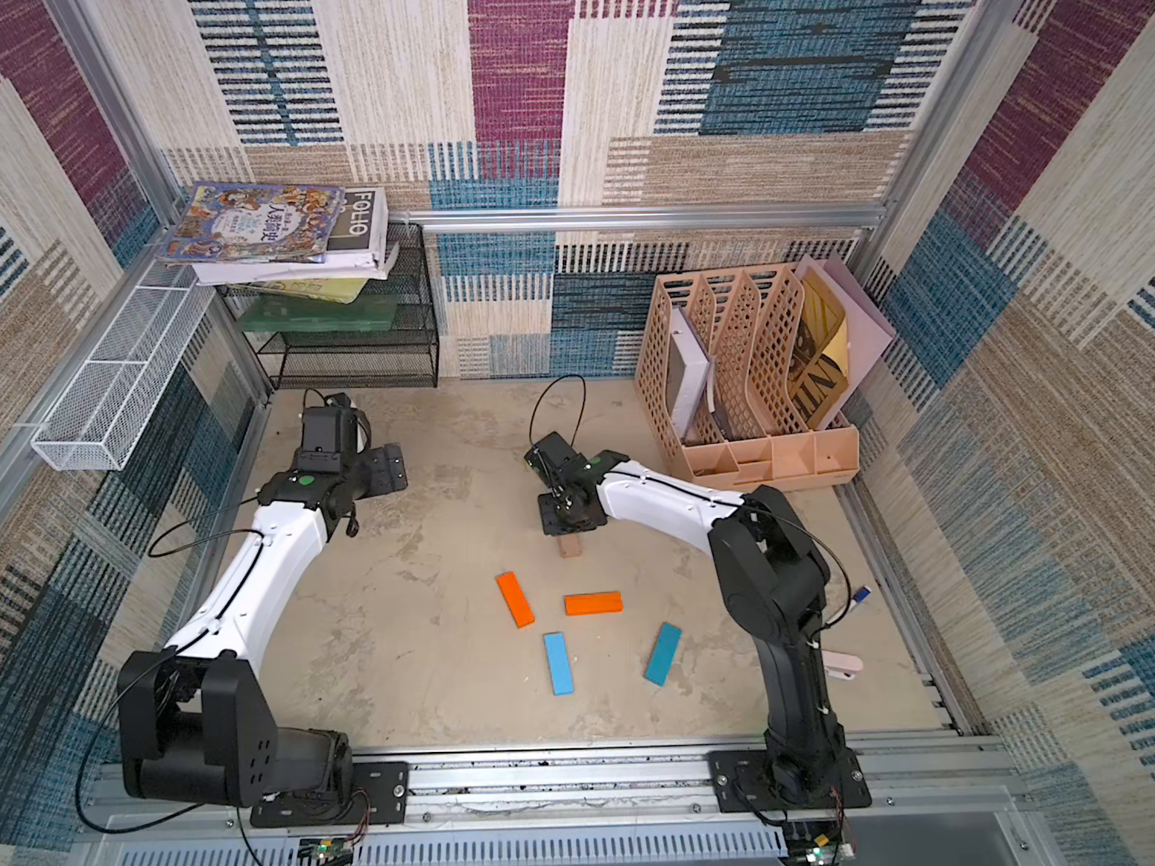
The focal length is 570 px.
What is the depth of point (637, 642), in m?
0.881
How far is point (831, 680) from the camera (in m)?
0.834
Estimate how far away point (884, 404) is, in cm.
101.2
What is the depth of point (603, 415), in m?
1.168
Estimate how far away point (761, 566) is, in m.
0.534
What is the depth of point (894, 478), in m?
0.991
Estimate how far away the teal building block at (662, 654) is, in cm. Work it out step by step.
True size ≈ 9.3 cm
Opposite edges: (653, 683), (672, 625)
Apparent size = √((672 - 653)² + (683 - 625)²) = 61 px
Depth = focal length × true size / apparent size = 570 × 9.3 / 61 = 86.9 cm
